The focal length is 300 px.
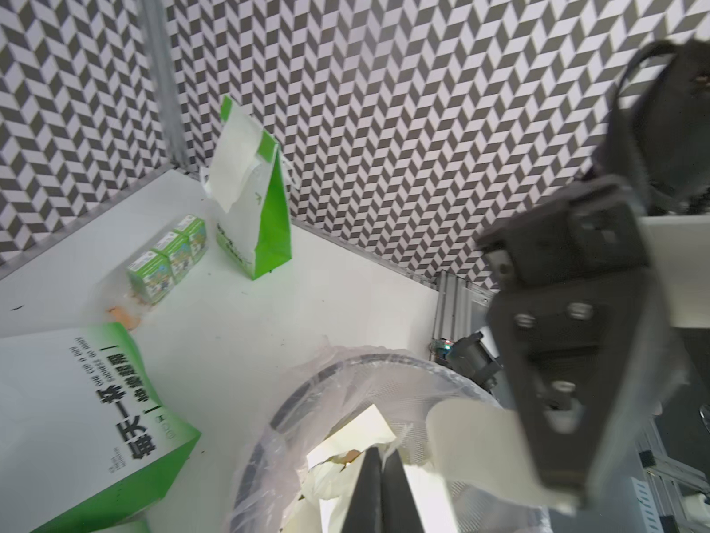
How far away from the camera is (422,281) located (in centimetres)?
74.7

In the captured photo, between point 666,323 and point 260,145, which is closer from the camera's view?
point 666,323

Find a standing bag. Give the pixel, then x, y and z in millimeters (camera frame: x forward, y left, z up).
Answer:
(262, 217), at (514, 153, 74)

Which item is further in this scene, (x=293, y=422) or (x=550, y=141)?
(x=550, y=141)

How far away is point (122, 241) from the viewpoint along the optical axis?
56.9 cm

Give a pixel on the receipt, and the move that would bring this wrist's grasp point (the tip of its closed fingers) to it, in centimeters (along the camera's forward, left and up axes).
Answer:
(359,435), offset (22.5, -0.1, -11.8)

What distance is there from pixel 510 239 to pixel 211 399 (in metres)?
0.47

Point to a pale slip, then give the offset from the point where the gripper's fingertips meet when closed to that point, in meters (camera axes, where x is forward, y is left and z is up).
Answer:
(235, 170), offset (0.380, 0.184, 0.190)

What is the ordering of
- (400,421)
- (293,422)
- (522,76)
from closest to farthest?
1. (293,422)
2. (400,421)
3. (522,76)

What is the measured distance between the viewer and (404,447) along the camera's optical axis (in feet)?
1.05

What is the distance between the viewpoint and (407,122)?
22.87 inches

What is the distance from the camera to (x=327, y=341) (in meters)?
0.56

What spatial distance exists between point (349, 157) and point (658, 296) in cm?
60.5

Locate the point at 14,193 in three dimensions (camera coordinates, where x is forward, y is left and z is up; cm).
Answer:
(47.3, 50.0, 9.9)

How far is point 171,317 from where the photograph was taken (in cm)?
50.6

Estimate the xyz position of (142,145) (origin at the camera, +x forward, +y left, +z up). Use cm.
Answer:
(64.6, 43.2, 22.9)

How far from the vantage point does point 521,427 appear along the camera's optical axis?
0.302ft

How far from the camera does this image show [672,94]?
142 millimetres

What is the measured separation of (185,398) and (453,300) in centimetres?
56.4

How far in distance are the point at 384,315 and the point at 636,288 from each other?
542 millimetres
